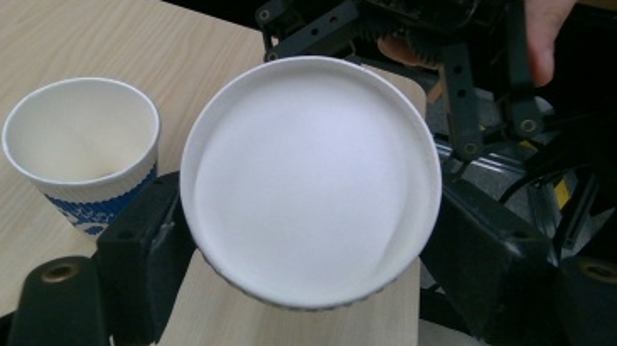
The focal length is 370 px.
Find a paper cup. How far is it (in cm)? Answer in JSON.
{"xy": [81, 127], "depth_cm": 23.9}
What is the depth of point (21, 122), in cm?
20.1
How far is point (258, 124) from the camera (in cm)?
8.2
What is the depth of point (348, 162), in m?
0.08
